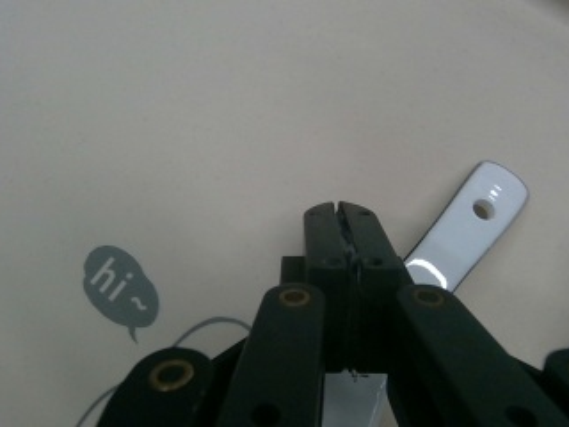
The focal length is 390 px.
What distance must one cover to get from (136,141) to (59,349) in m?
0.073

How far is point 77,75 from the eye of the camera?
15.7 cm

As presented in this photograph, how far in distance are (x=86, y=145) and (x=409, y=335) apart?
0.133 metres

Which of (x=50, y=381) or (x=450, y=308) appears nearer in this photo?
(x=450, y=308)

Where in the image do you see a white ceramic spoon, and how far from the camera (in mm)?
[470, 221], 116 mm

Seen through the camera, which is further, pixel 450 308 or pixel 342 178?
pixel 342 178

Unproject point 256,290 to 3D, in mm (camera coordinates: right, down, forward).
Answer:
(-8, 24, 119)

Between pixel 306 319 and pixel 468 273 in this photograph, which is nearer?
pixel 306 319

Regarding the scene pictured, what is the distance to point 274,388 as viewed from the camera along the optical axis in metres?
0.050

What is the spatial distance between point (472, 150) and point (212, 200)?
88 mm

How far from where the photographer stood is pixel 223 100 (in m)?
0.143

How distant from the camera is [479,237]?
4.51 inches

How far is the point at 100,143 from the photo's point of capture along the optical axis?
145 mm

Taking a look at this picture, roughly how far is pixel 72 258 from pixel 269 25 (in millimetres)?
112

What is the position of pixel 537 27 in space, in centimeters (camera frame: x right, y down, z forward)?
(9.2, -6.7, 13.4)

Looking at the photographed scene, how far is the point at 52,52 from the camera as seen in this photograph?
0.162 meters

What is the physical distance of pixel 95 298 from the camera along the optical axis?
126 mm

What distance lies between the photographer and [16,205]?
0.142 m
